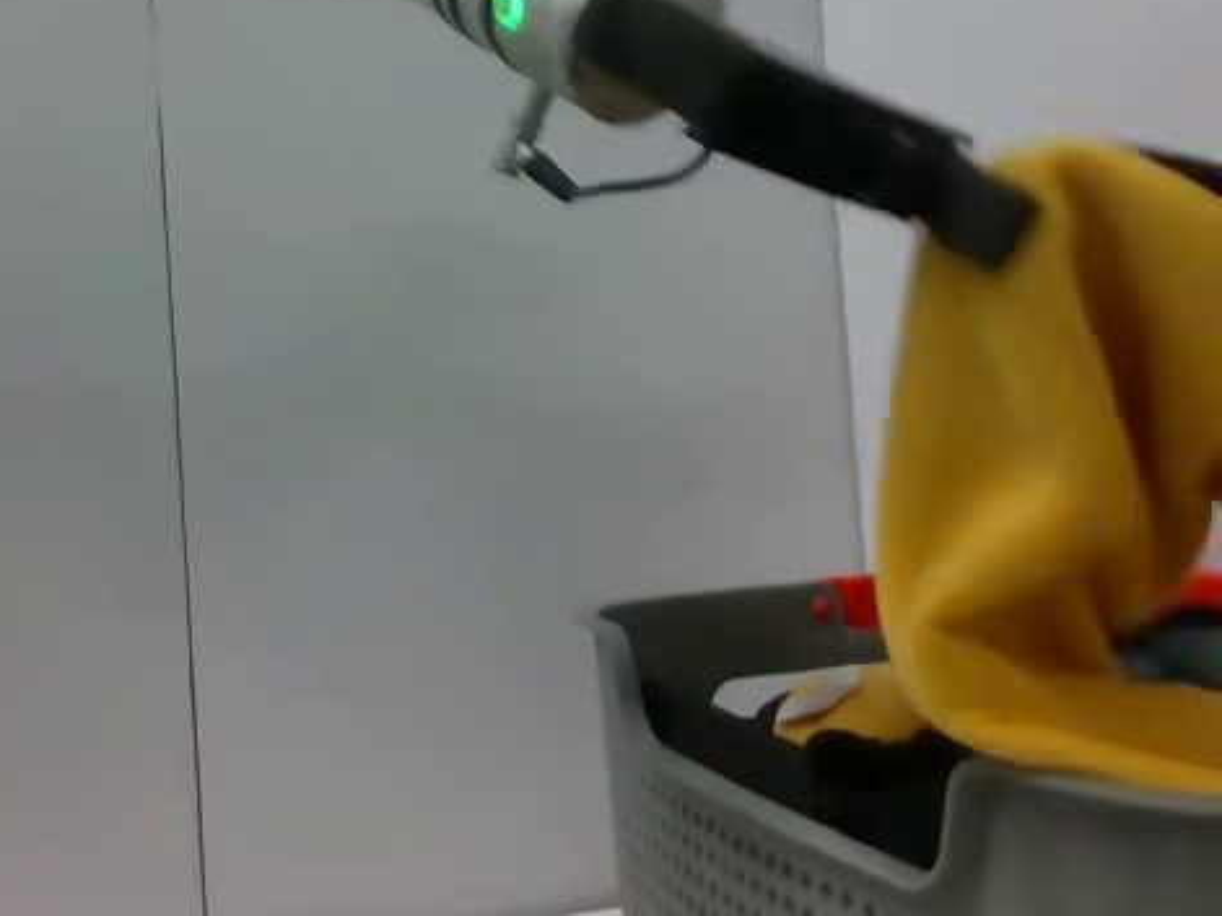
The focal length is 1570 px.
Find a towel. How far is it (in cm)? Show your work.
Location: (1052, 486)
Edge pixels: (1001, 759), (1088, 145)
Apparent size = √((1088 − 1001)² + (759 − 145)²) = 620 px
Physical size ≈ 15.3 cm
Distance from the camera = focal length × physical size ÷ apparent size = 1570 × 15.3 ÷ 620 = 38.7 cm
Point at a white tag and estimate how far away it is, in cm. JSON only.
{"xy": [834, 688], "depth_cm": 59.8}
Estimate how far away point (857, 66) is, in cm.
91.8
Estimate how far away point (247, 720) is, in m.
0.811
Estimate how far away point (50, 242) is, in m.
0.791
